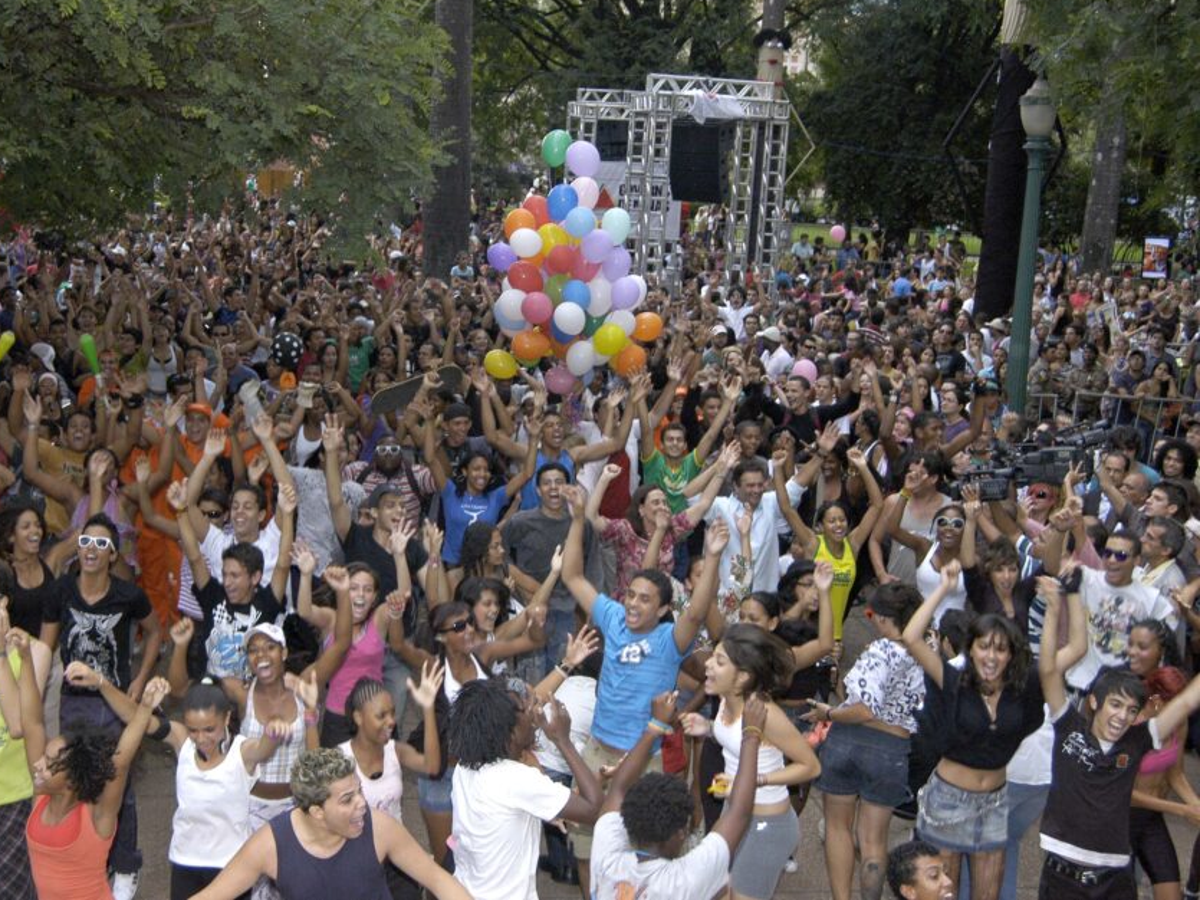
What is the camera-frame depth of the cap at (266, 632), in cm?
540.0
